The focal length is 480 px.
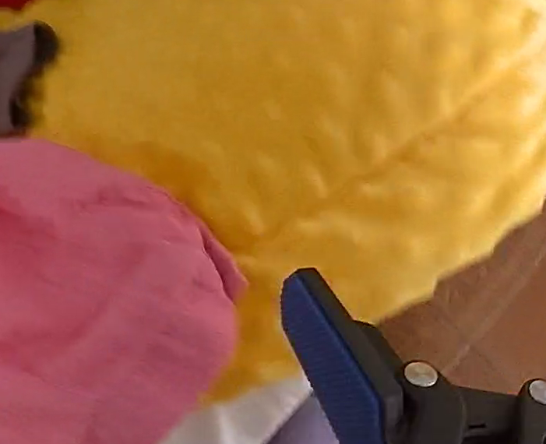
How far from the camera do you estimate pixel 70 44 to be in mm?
248

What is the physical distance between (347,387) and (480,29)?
0.127 m

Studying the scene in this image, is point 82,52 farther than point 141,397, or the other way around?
point 82,52

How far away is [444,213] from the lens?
0.149 metres

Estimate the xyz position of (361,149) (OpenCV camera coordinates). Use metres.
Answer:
(0.030, -0.023, 0.160)

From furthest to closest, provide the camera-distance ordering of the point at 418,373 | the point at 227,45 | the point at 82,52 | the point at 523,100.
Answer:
the point at 82,52 → the point at 227,45 → the point at 523,100 → the point at 418,373

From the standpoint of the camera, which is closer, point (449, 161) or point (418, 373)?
point (418, 373)

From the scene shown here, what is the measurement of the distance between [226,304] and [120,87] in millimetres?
121

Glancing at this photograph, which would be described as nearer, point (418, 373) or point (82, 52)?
point (418, 373)

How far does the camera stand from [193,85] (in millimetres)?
195

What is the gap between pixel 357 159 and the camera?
160 mm

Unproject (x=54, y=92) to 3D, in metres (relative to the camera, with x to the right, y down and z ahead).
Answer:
(-0.121, -0.072, 0.240)

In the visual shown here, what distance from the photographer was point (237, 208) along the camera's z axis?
17.8 cm

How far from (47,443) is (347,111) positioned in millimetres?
168

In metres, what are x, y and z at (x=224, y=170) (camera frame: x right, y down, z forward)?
(-0.019, -0.020, 0.183)

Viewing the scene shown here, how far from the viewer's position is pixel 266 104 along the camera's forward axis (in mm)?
179

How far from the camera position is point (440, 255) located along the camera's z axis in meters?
0.151

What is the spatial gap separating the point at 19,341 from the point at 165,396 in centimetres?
6.6

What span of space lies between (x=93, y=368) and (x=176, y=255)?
0.055m

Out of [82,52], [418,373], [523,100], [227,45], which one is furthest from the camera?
[82,52]

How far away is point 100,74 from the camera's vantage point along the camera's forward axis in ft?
0.741

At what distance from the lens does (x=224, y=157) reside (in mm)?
184

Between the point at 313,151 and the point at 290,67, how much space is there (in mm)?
35
